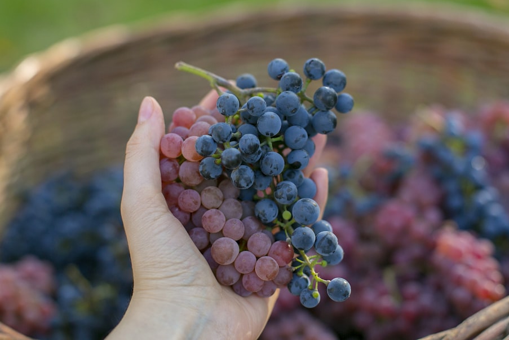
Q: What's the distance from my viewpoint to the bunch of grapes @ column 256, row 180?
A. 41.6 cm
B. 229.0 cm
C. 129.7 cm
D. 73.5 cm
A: A
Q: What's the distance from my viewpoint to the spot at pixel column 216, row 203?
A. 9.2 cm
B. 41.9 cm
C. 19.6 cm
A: B
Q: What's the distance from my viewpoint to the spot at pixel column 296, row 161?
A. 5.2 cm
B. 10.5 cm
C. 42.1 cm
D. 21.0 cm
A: C
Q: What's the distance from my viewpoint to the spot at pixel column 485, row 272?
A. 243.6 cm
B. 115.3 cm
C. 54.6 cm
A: C
